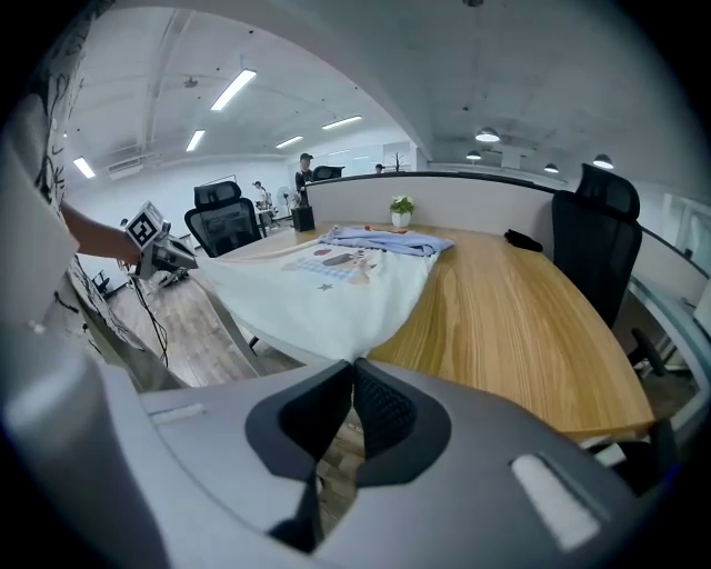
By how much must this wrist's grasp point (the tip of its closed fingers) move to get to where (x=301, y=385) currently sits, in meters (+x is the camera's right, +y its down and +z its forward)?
(-0.019, -0.001, -0.035)

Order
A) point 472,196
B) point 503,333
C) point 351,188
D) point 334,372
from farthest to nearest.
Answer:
point 351,188 → point 472,196 → point 503,333 → point 334,372

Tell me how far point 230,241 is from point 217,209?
241 mm

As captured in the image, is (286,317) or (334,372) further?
(286,317)

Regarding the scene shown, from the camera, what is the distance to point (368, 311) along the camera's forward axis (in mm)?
228

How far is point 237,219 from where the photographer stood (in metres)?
1.030

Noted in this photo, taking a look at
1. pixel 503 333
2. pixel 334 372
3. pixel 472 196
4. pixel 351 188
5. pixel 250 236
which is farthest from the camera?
pixel 250 236

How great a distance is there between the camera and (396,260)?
1.333 feet

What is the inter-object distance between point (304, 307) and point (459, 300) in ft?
0.855

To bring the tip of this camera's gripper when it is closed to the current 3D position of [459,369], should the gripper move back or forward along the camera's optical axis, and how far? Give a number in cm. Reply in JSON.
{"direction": "forward", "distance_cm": 5.4}

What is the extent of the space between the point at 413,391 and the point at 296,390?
0.175 ft

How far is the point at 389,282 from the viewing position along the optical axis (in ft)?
1.015

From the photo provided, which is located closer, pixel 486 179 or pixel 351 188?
pixel 486 179

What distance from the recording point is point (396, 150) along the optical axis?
4.228 m

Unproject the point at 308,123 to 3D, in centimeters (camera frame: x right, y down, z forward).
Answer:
(-143.7, -472.7, 397.2)

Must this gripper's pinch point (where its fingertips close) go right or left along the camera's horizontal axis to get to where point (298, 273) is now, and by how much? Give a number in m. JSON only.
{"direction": "left", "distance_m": 0.120}

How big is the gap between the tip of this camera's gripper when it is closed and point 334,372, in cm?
2.1

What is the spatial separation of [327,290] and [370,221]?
0.735 metres

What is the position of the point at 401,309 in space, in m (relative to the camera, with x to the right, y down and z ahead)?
(0.072, 0.049, 0.253)

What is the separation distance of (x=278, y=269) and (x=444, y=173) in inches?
30.89

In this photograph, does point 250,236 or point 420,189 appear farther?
point 250,236

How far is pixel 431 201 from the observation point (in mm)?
721

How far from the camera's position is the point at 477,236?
2.004ft

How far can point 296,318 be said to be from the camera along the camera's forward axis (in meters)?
0.220

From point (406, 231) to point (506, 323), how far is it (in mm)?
529

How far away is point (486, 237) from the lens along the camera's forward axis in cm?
59.9

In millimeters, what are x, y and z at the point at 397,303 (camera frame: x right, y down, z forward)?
(66, 41, 260)
